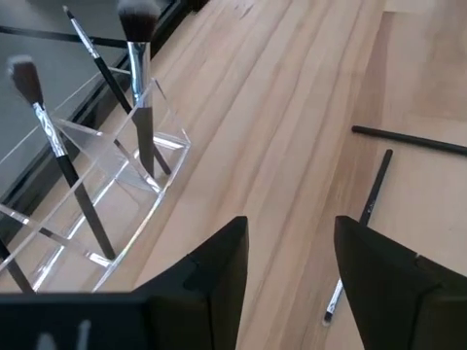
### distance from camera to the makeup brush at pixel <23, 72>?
20.9 centimeters.

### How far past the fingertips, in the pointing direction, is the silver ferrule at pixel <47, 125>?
12.0 centimeters.

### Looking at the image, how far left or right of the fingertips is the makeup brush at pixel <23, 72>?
Left: 17.3 centimeters.

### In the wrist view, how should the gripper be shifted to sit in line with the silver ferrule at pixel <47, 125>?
Left: 16.3 centimeters, up: 1.5 centimeters.

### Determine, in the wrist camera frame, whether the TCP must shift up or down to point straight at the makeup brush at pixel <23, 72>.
Up.

